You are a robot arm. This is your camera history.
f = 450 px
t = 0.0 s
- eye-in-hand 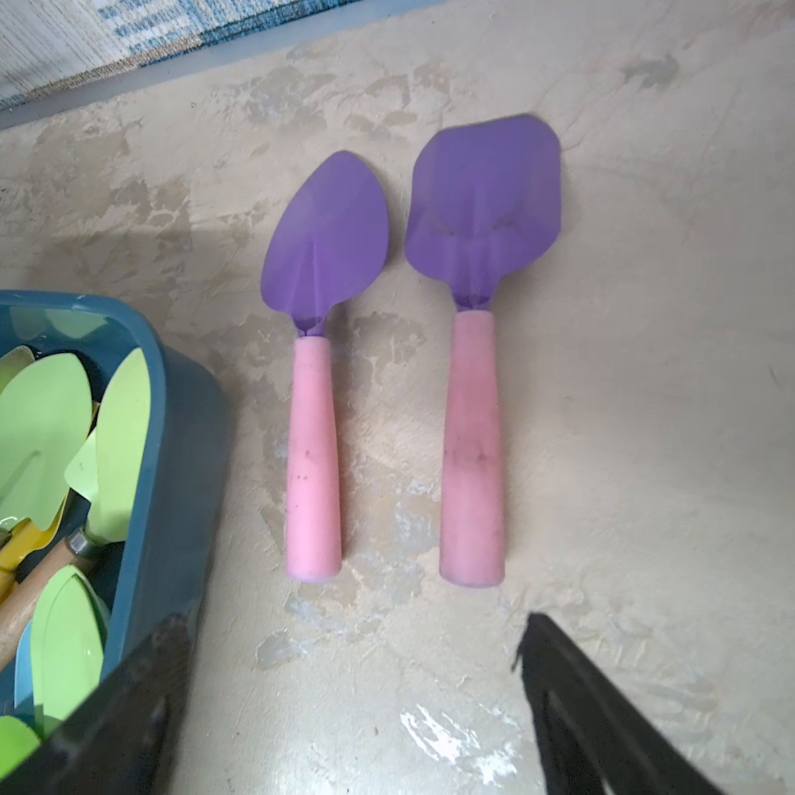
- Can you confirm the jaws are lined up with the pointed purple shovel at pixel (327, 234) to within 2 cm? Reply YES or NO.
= NO
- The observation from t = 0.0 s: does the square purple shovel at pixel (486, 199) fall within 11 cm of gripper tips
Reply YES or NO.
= NO
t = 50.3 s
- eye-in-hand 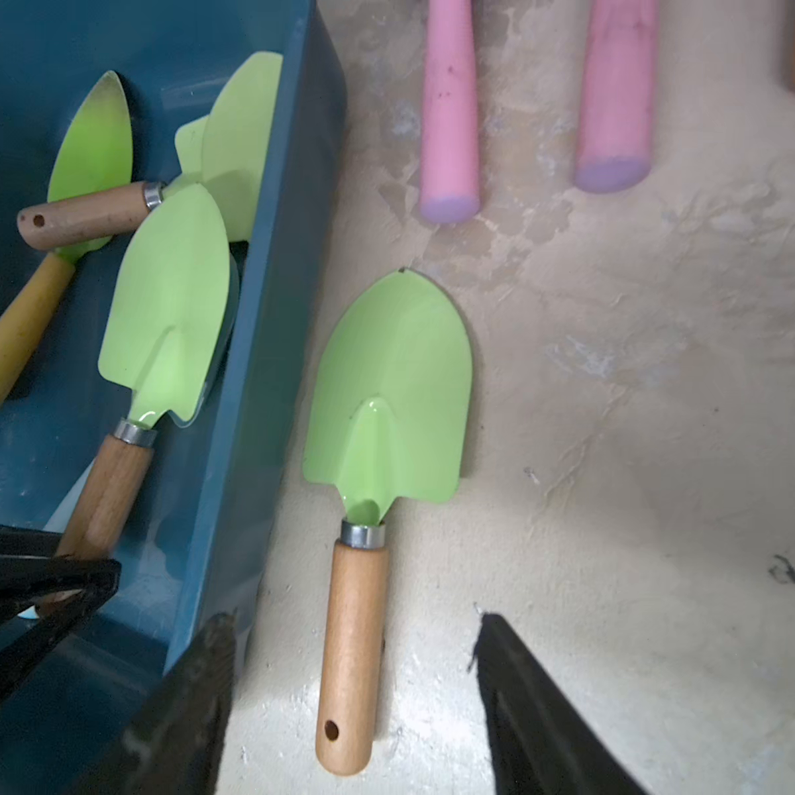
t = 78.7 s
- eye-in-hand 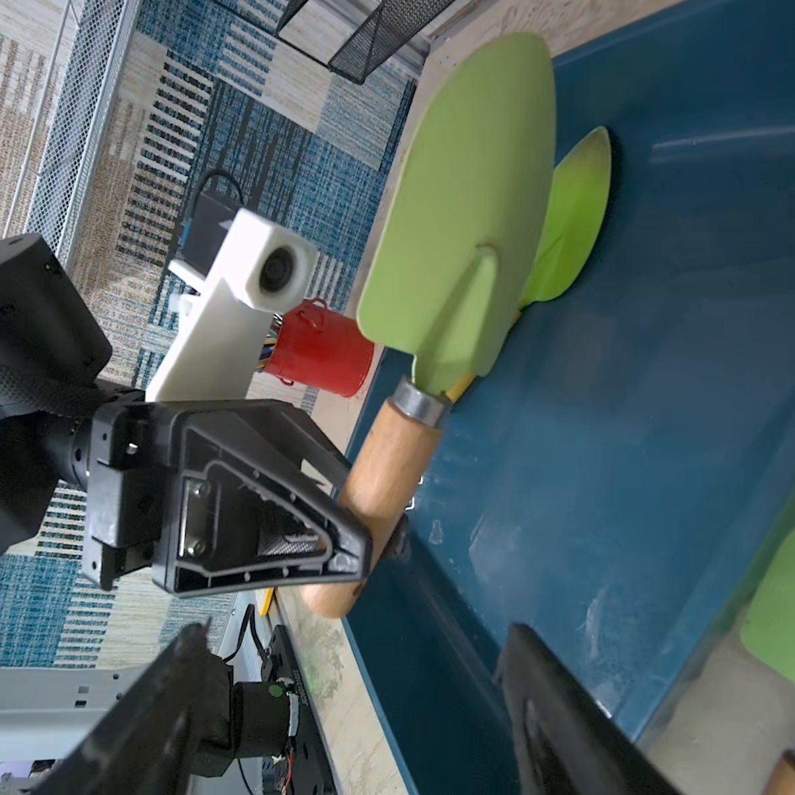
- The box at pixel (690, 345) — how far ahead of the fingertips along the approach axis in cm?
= 14.5
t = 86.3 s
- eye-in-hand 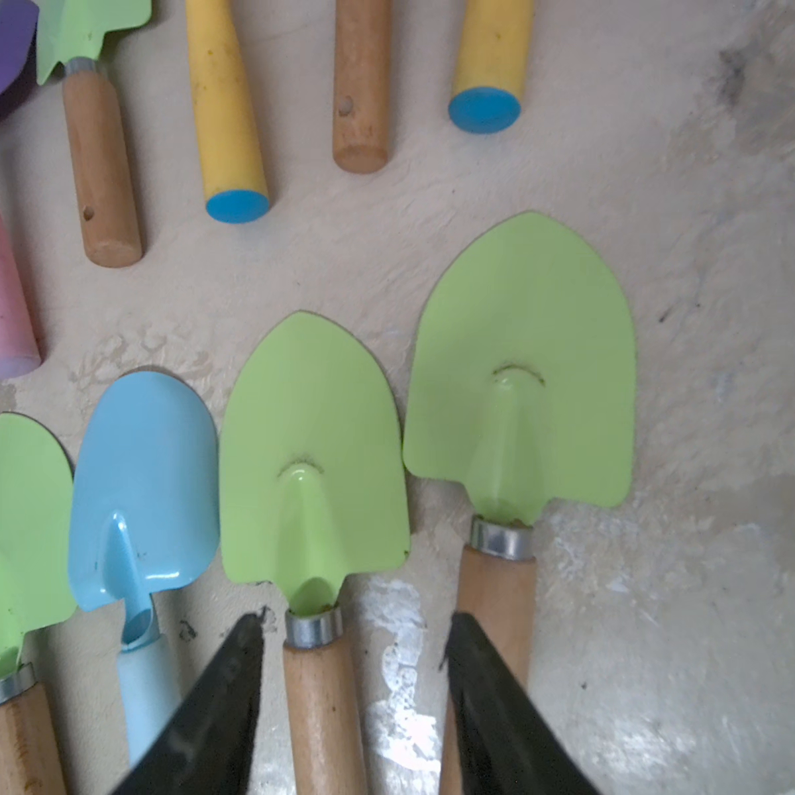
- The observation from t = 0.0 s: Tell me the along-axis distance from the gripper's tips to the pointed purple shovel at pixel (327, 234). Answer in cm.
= 16.8
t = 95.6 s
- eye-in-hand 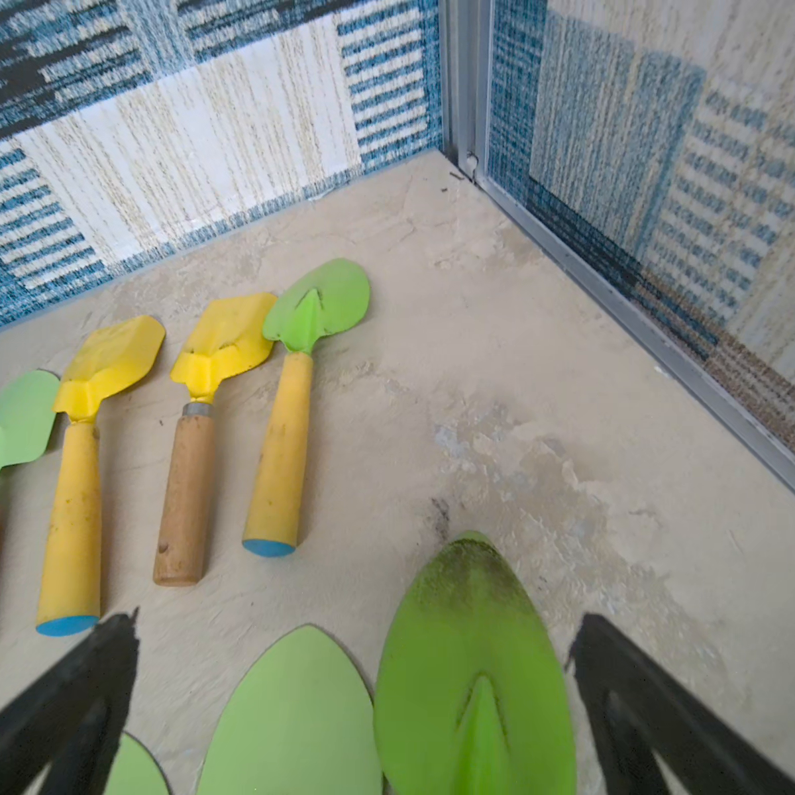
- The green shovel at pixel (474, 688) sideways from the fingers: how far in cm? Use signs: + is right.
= 4.1
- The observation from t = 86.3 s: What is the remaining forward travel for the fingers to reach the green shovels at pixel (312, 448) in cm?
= 8.5
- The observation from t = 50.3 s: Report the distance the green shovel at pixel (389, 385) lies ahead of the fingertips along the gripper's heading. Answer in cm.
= 11.0
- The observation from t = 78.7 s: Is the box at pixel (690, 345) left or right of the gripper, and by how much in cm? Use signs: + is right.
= 16.3
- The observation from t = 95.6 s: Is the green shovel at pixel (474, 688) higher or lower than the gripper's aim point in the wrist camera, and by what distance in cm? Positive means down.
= 6.9
